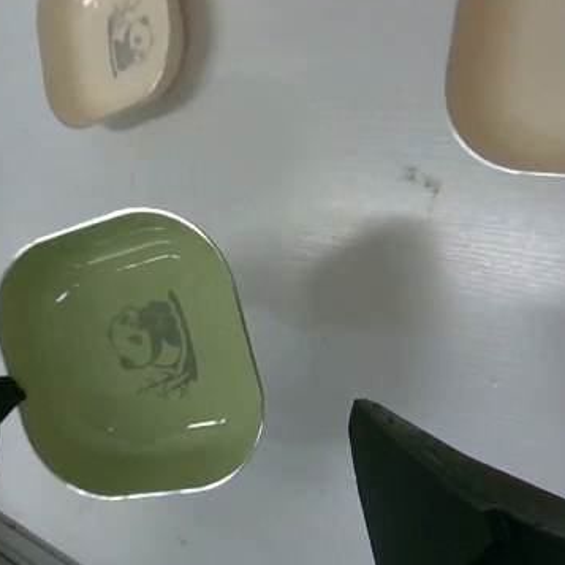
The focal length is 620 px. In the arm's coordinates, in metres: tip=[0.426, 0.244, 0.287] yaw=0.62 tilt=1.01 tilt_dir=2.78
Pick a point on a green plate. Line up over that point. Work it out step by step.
Green plate: pixel (122, 336)
Where the gripper would land: (500, 336)
Offset right in the picture: about -0.160 m
Offset up in the picture: about -0.001 m
Picture right, in the arm's axes = (cos(yaw), sin(yaw)) = (cos(0.62), sin(0.62)) = (0.814, 0.581)
Picture up, in the arm's axes = (-sin(yaw), cos(yaw)) = (-0.581, 0.814)
Move = offset right * picture right + offset up * picture up = -0.160 * (0.814, 0.581) + (-0.001) * (-0.581, 0.814) = (-0.130, -0.094) m
New position = tip + move = (0.426, 0.244) + (-0.130, -0.094) = (0.296, 0.150) m
Distance to move = sqrt((-0.130)^2 + (-0.094)^2) = 0.160 m
Lined up before the move (within 0.02 m)? 0.160 >= 0.02, so no
